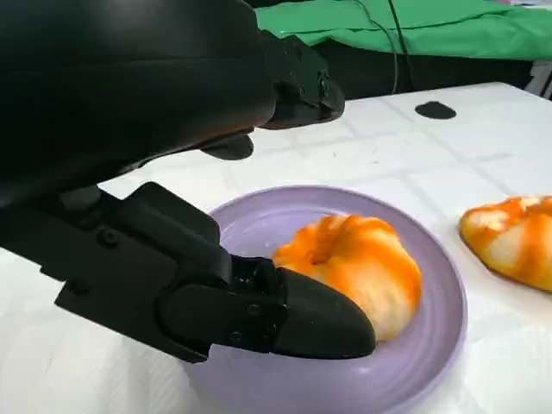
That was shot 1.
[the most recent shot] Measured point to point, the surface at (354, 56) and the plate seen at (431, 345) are 43.8 centimetres apart.
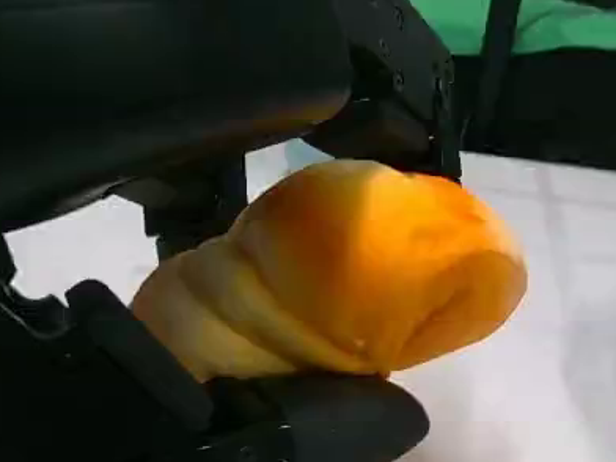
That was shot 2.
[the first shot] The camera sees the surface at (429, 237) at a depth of 25.7 centimetres.
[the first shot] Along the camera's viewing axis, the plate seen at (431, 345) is 20.4 centimetres out.
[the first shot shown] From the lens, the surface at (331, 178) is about 36.6 centimetres away.
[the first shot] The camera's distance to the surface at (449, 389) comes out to 19.3 centimetres.
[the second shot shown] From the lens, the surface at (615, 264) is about 32.0 centimetres away.
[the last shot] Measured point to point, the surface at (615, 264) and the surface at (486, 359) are 12.9 centimetres apart.
